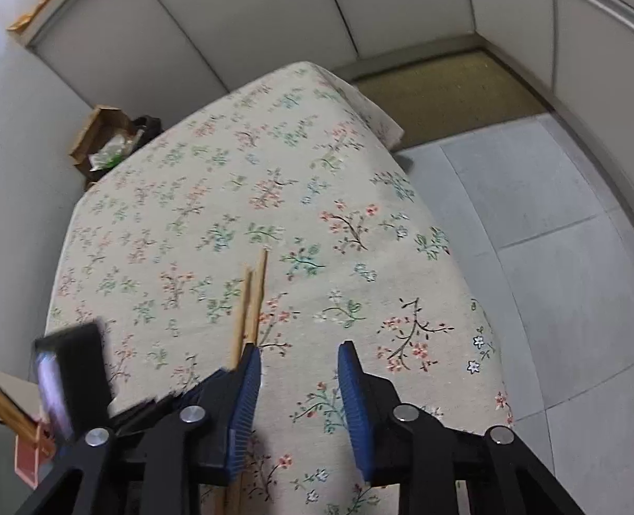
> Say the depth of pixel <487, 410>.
Roughly 6.7in.
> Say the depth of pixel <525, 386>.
Roughly 16.5in.
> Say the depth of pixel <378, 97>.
Roughly 33.6in.
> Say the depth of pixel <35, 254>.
Roughly 20.8in.
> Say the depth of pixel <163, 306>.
Roughly 12.8in.
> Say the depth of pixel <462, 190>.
Roughly 24.5in.
